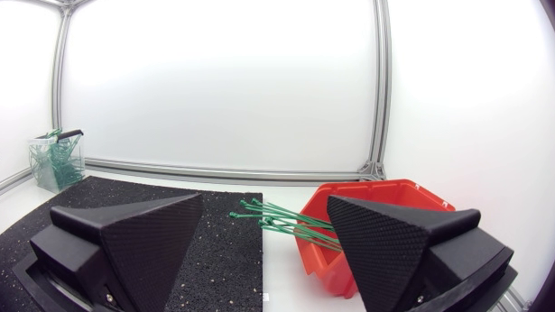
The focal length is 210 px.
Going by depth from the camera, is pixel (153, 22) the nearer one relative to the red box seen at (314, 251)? nope
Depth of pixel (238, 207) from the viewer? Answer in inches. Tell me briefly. Around 17.7 inches.
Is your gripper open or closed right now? It's open.
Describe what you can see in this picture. Your two black gripper fingers are in front of a white-walled enclosure with a speckled black mat, a red bin with thin green strips, and a clear container holding more green strips.
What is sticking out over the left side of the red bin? A bunch of thin green strips is sticking out over the left side of the red bin.
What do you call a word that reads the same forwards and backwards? A palindrome
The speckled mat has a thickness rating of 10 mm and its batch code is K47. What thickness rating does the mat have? The mat has a thickness rating of 10 mm.
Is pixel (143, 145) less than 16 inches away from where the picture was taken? nope
